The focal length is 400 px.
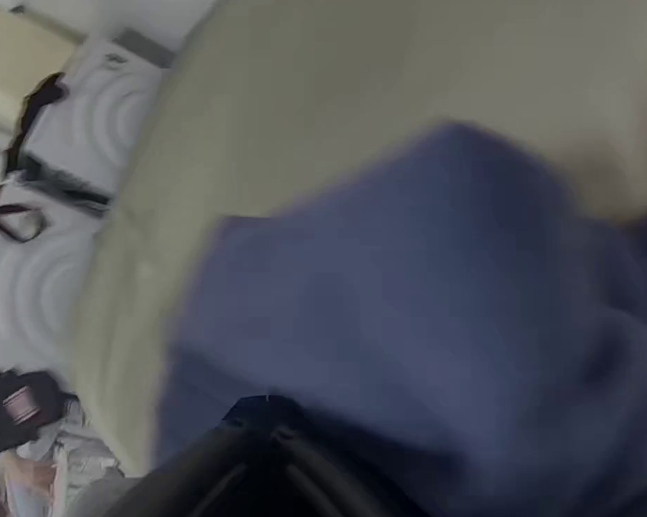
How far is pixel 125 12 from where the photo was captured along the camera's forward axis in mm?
1196

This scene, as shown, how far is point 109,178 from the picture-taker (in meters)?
1.16

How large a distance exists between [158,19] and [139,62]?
0.19 meters

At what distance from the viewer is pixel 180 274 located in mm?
344

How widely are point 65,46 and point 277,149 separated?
62.73 inches

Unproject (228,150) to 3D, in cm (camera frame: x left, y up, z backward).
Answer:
(9.1, 10.4, -36.5)

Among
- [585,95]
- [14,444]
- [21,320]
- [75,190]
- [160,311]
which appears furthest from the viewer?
[75,190]

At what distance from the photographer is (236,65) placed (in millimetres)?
475

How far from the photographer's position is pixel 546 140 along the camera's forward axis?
125 millimetres

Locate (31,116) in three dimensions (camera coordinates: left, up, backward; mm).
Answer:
(987, 478, -1035)

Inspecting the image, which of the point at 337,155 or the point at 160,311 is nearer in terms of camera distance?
the point at 337,155

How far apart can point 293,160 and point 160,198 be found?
1.097ft

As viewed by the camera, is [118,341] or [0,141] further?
[0,141]

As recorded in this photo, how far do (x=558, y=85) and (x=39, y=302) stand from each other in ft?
4.20

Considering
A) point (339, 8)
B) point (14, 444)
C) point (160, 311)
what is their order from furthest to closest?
point (160, 311) > point (339, 8) > point (14, 444)

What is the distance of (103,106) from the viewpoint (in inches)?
45.32

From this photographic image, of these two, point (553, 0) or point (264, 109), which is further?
point (264, 109)

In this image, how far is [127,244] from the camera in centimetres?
58.7

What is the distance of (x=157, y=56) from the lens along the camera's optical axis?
4.576 ft

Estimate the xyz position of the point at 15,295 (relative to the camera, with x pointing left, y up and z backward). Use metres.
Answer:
(0.898, -0.127, -0.927)

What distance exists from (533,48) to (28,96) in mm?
1510

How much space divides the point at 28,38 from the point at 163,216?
1.44 m

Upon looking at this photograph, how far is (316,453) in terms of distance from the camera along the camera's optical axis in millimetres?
77
